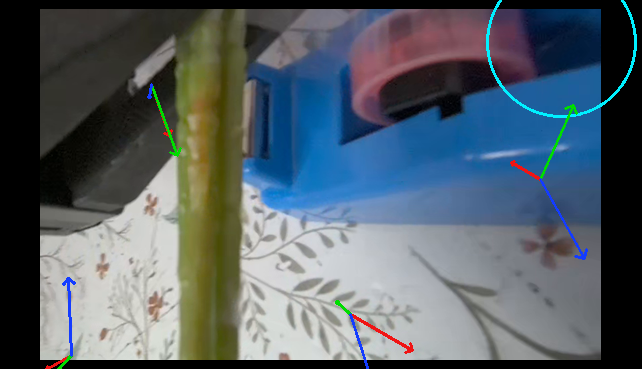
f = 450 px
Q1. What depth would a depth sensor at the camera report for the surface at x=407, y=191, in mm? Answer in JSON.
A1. {"estimate_mm": 112}

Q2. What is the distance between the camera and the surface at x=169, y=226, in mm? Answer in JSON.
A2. {"estimate_mm": 222}

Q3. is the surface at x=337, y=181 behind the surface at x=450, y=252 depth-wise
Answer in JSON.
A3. {"estimate": false}

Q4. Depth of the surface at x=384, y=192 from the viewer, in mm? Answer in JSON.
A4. {"estimate_mm": 116}

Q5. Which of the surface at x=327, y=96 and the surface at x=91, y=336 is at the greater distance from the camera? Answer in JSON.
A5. {"estimate": "surface at x=91, y=336"}

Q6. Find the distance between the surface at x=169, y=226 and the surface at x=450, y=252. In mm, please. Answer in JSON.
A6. {"estimate_mm": 137}

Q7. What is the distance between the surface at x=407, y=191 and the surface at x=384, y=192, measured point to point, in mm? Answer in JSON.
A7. {"estimate_mm": 6}

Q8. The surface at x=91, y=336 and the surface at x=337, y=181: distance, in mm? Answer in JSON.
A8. {"estimate_mm": 203}

